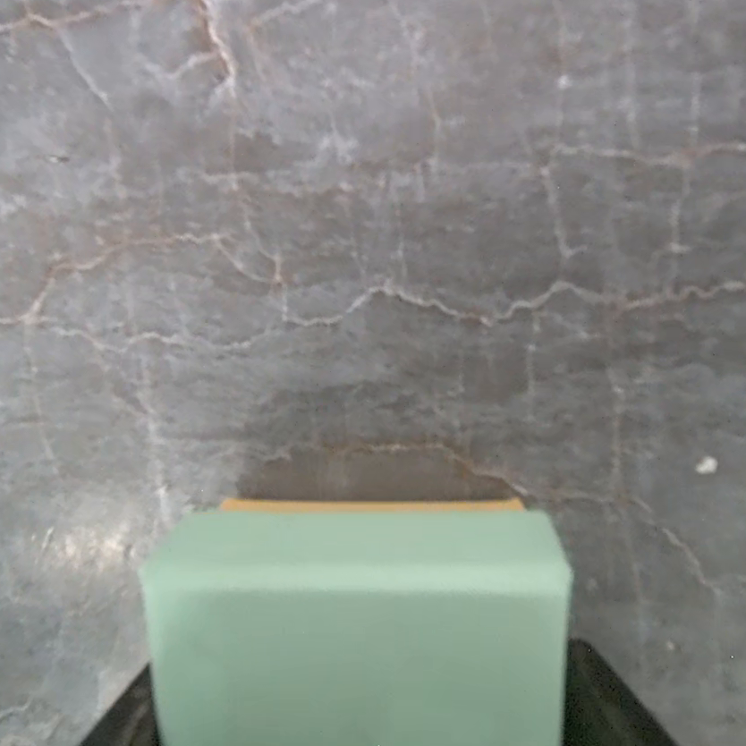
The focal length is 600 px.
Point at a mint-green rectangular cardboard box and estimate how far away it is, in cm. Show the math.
Pixel: (361, 640)
Endpoints: (155, 688), (562, 688)
Size in pixels = 562 − 155 = 407 px
Physical size ≈ 4.8 cm
Depth = focal length × physical size ÷ size in pixels = 600 × 4.8 ÷ 407 = 7.1 cm
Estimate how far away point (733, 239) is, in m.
0.088
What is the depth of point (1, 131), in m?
0.096
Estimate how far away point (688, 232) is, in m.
0.088
